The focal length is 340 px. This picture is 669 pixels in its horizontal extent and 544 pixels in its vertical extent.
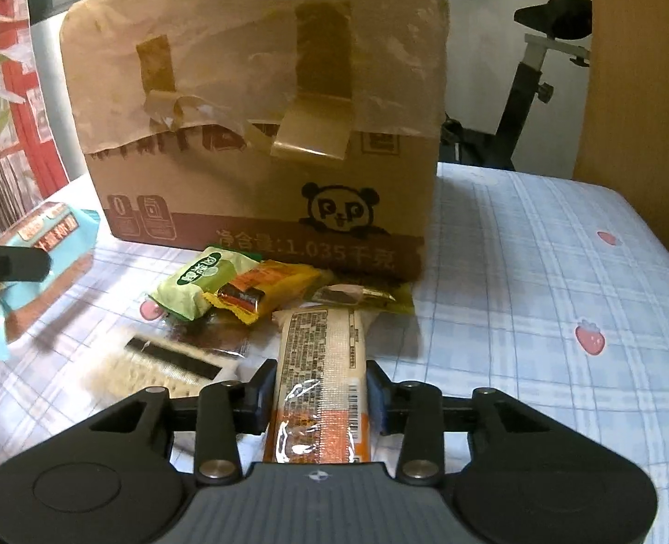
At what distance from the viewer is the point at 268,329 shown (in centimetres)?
20.0

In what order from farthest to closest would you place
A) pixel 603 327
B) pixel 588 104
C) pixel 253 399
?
pixel 588 104 > pixel 603 327 > pixel 253 399

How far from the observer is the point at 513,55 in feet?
2.87

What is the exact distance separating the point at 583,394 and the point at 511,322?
0.07m

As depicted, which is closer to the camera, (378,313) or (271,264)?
(378,313)

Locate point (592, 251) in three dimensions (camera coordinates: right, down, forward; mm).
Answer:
(235, -21, 250)

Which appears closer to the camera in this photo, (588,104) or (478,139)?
(588,104)

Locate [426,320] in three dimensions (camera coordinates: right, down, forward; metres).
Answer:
(0.055, 0.029, 0.201)

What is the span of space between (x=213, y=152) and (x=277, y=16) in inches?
3.86

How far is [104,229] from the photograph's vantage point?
0.32 metres

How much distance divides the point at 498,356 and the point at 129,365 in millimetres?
200

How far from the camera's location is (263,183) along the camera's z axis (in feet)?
0.69

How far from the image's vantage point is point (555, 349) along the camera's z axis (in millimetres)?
172

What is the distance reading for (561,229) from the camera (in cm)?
27.9

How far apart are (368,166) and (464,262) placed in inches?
4.31

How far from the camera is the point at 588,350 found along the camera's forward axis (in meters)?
0.17

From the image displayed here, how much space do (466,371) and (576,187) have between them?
0.36 metres

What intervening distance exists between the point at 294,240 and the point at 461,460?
6.65 inches

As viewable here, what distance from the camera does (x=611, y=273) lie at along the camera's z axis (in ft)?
0.73

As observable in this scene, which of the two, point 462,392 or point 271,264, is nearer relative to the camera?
point 462,392

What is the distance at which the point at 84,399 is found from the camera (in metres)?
0.16

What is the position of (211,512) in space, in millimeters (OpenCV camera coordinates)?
(-19, 38, 42)

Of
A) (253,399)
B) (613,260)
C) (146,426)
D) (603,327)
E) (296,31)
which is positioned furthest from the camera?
(613,260)
